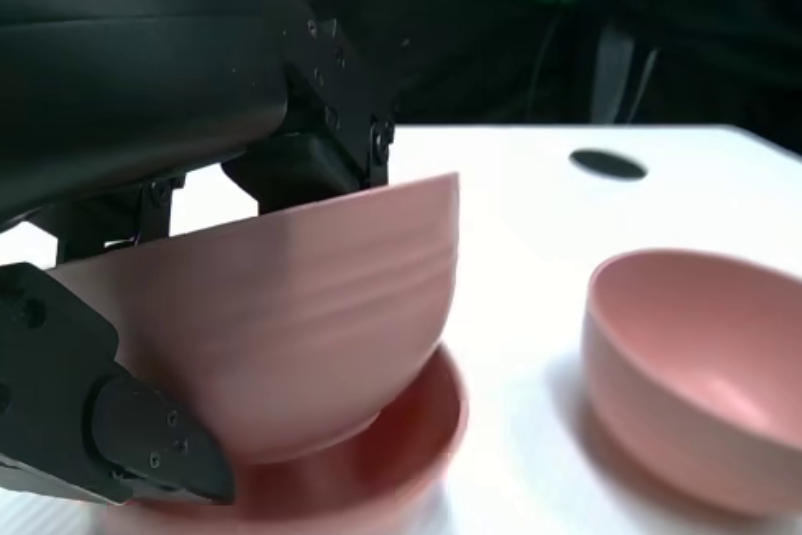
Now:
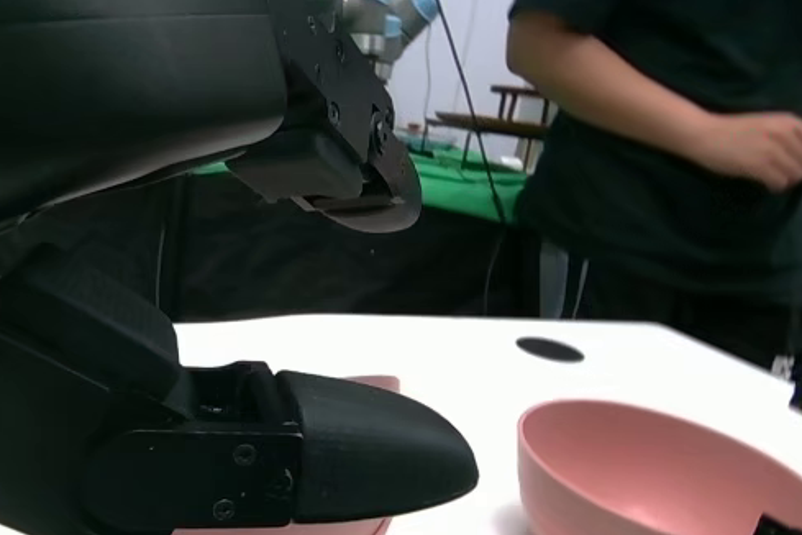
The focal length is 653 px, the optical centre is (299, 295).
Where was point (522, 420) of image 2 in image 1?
[594, 278]
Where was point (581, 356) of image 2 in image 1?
[643, 172]
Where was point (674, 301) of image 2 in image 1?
[751, 96]
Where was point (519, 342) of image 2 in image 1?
[572, 155]
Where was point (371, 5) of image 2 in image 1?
out of view
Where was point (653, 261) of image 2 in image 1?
[734, 49]
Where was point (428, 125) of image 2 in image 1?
out of view
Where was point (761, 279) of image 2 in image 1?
out of view
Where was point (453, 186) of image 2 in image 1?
out of view
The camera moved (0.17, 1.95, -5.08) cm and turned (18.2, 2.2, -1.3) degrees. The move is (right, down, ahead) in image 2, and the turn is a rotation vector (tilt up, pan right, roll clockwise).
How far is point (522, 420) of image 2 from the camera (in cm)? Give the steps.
Match in image 1: (594, 278)
Lens distortion: small
With the camera's turn undone = (594, 278) rotated by (-18.2, -2.2, 1.3) degrees = (574, 496)
Shift in y = 496 − 420 = 76 px
Pixels from centre = 496 − 295 = 201 px
Depth = (focal length × move down − pixels from centre × move ahead) ÷ shift = (653 × 1.95 − 201 × (-5.08)) ÷ 76 = (1273.35 − (-1021.08)) ÷ 76 = 2294.43 ÷ 76 = 30.2 cm
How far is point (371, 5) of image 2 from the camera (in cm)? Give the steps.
Match in image 1: out of view, so can't triangulate
Depth by eye ≈ 129.7 cm
